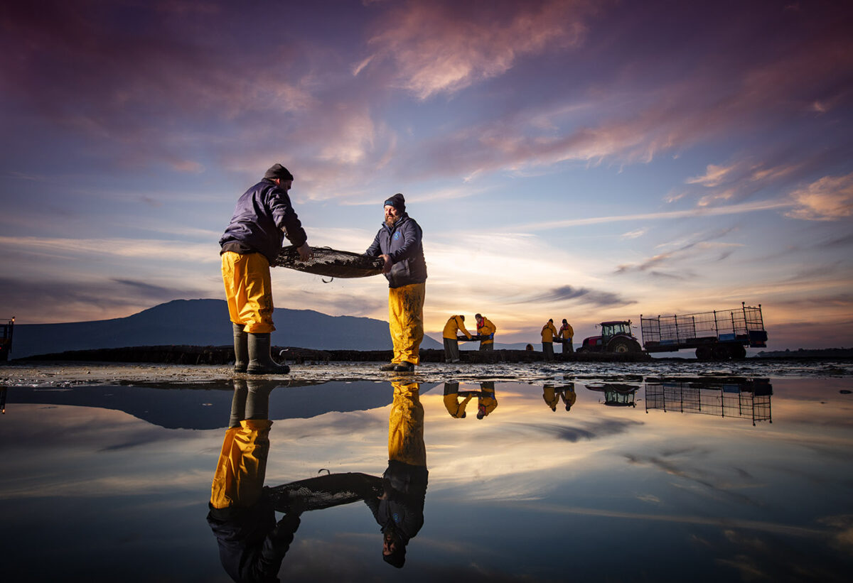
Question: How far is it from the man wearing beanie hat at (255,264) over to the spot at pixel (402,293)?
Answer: 4.9 ft.

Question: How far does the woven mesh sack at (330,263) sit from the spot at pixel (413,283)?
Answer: 2.7 ft.

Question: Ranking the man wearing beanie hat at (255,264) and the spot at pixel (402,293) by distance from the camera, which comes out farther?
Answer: The spot at pixel (402,293).

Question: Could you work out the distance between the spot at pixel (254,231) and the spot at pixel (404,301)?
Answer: 5.2 ft.

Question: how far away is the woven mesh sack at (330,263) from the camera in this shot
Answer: 15.8 ft.

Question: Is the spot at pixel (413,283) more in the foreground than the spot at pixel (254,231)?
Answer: No.

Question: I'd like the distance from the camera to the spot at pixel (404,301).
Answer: 16.7 ft.

